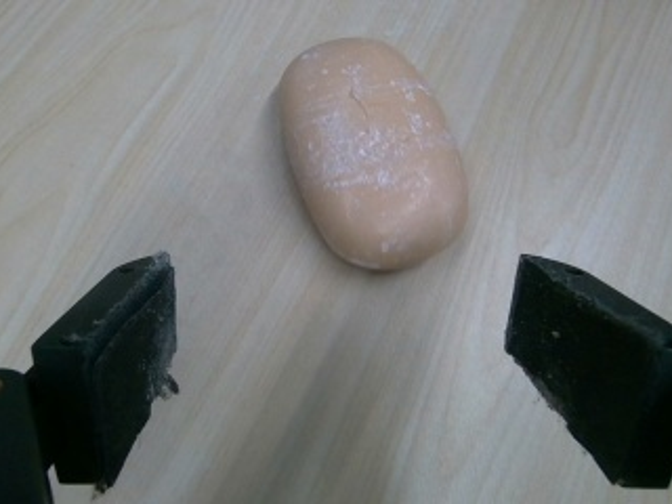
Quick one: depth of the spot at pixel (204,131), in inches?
7.2 inches from the camera.
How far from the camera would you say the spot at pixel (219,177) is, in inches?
6.9 inches from the camera.
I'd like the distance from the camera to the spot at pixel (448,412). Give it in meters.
It's 0.154 meters away.
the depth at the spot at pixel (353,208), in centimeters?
It's 14.9 centimeters away.
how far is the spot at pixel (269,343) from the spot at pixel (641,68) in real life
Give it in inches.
My estimate is 7.9 inches.
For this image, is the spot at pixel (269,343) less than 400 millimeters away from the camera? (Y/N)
Y
